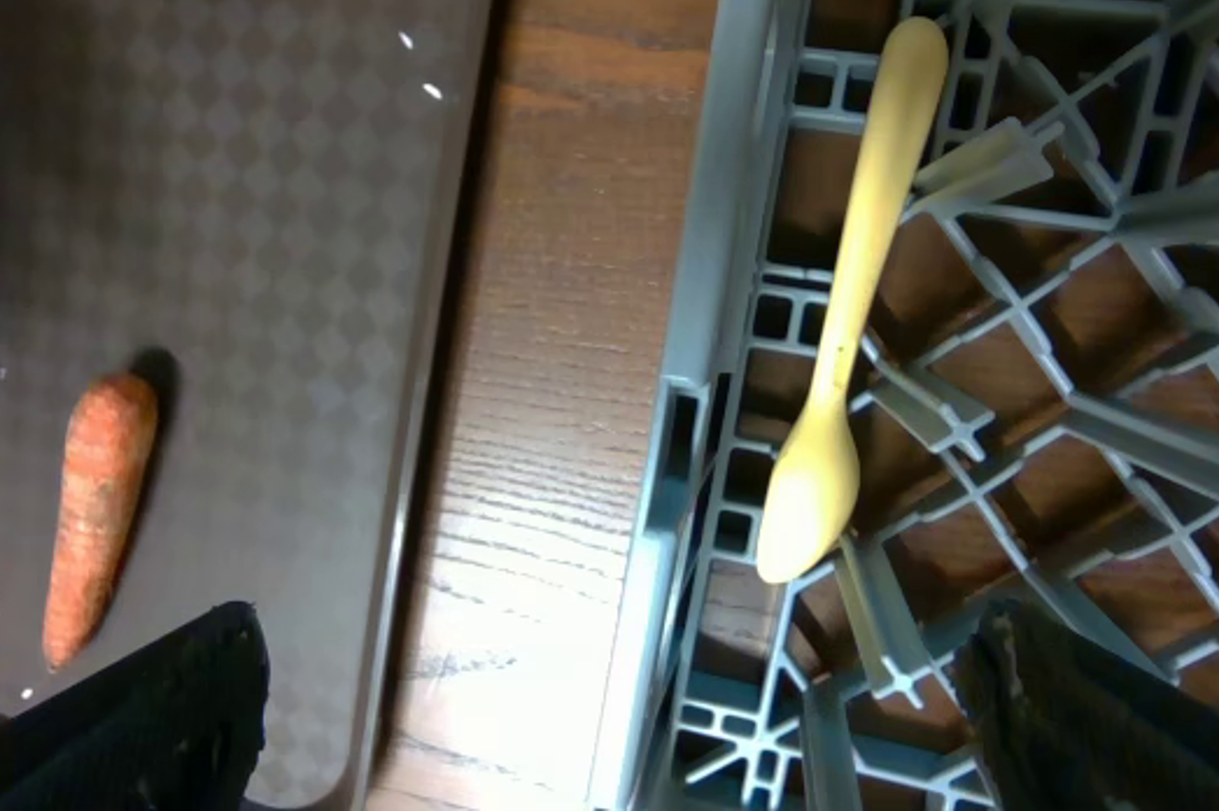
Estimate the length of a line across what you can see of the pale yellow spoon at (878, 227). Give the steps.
True size ≈ 15.4 cm
Endpoints: (790, 579), (930, 21)
Apparent size = √((930 - 790)² + (579 - 21)²) = 575 px
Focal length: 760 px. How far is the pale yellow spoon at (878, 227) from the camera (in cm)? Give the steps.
Depth = focal length × true size / apparent size = 760 × 15.4 / 575 = 20.4 cm
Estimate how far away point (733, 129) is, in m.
0.140
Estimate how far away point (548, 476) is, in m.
0.261
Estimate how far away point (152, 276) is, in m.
0.277
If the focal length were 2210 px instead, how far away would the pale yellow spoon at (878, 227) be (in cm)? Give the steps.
Depth = focal length × true size / apparent size = 2210 × 15.4 / 575 = 59.2 cm
